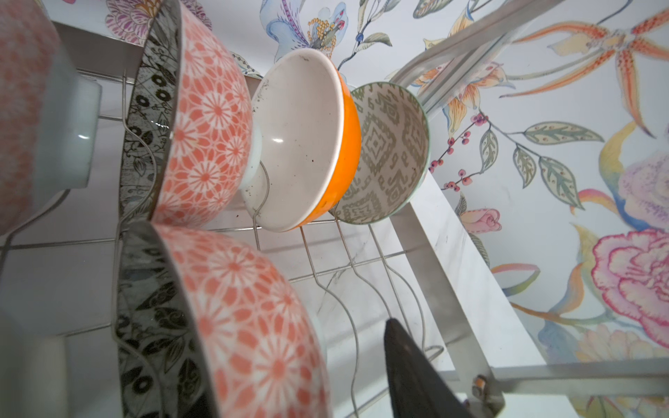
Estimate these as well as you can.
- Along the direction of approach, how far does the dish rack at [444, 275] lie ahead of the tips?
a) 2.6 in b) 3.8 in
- b
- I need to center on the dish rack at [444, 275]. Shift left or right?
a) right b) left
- a
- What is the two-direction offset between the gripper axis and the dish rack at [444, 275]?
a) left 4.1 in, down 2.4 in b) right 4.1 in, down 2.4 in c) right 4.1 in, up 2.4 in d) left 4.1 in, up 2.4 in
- b
